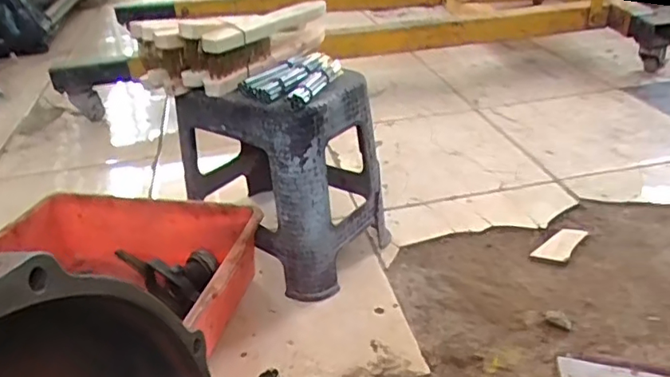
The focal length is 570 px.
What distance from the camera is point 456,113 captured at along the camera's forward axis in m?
1.490

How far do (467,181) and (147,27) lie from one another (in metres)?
0.664

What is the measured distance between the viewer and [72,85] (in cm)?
153.6

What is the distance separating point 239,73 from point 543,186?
2.062 feet

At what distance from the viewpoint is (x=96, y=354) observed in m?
0.347

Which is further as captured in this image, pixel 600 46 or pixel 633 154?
pixel 600 46

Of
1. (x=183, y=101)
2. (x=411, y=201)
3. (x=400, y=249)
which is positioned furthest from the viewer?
(x=411, y=201)

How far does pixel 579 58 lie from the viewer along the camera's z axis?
1.770 meters

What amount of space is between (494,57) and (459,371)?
1.197 m

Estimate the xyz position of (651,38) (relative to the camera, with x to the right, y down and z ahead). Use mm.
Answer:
(920, -435, 1670)

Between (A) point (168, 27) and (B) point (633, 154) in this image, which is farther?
(B) point (633, 154)

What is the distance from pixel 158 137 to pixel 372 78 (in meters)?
0.603

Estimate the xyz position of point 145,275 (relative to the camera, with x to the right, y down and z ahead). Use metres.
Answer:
(-0.292, 0.135, 0.884)

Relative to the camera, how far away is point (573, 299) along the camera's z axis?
32.98 inches

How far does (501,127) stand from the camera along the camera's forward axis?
1.364 m

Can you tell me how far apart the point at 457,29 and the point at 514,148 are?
37.7 cm

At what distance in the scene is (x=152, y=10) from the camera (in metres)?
2.204

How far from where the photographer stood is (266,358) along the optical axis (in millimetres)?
779

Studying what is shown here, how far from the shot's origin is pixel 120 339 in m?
0.346

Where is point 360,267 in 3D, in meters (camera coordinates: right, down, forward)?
(0.042, 0.129, 0.935)

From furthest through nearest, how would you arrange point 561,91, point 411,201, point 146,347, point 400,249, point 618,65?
point 618,65 → point 561,91 → point 411,201 → point 400,249 → point 146,347

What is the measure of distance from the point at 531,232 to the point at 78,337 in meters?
0.832

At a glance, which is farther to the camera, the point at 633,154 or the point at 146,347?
the point at 633,154
